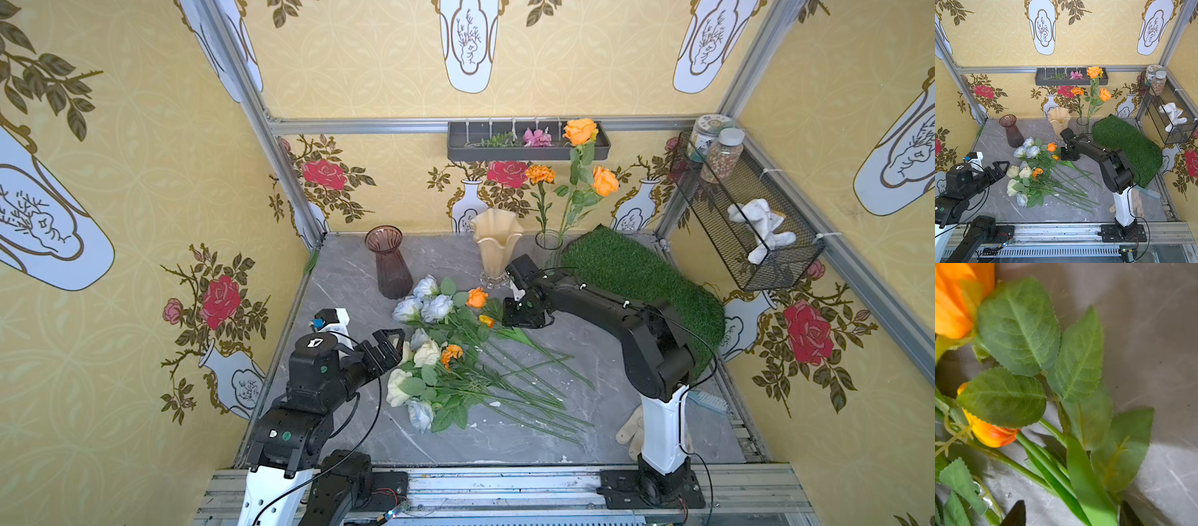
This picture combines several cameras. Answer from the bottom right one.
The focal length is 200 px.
Tell me the distance between pixel (1178, 518) and pixel (1080, 400). Use centimeters. No need to be exact. Use a full sentence.
Measured in 3D, the distance from pixel (1178, 518) to pixel (1080, 400) is 10 centimetres.
Tell me the distance between pixel (1178, 287) and pixel (1001, 419). Use centimeters. No need to be exact. Use a full sentence.
Measured in 3D, the distance from pixel (1178, 287) to pixel (1001, 419) is 12 centimetres.
Tell me the distance between pixel (1031, 394) and pixel (1153, 471). Use centimeters. No need to be exact. Use a full sentence.
Measured in 3D, the distance from pixel (1031, 394) to pixel (1153, 471) is 9 centimetres.
